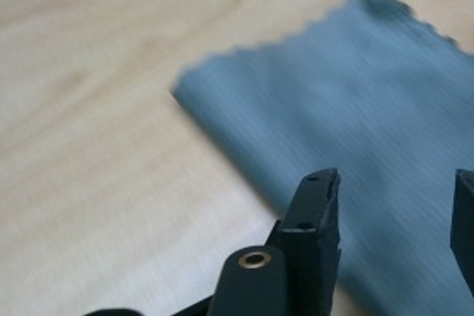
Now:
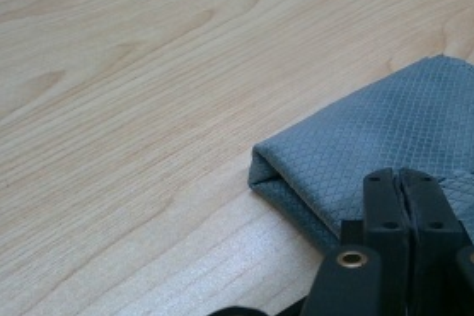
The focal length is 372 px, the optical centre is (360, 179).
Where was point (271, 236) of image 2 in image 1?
hidden
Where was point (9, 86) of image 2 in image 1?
[33, 87]
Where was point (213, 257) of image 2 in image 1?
hidden
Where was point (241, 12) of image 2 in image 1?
[269, 0]
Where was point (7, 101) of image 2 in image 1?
[31, 104]
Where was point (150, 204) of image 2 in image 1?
[166, 220]
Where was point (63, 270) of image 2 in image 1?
[77, 291]
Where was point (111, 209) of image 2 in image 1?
[127, 224]
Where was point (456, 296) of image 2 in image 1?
on the gripper
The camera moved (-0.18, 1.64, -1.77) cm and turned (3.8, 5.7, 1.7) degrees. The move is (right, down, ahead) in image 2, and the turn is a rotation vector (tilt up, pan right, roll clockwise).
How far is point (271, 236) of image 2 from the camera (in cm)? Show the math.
Match in image 1: hidden, so can't triangulate
Depth ≈ 14.4 cm
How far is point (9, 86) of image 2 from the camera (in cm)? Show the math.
Match in image 1: (33, 87)
Lens distortion: small
Corrected for the turn = (33, 87) rotated by (-3.8, -5.7, -1.7) degrees = (-36, 116)
Disparity in x = -36 - 9 = -45 px
Pixels from centre = -36 - 360 = -396 px
Depth = (focal length × move right - pixels from centre × move ahead) / disparity = (372 × (-0.18) - (-396) × (-1.77)) / (-45) = (-66.96 - 700.92) / (-45) = -767.88 / (-45) = 17.1 cm
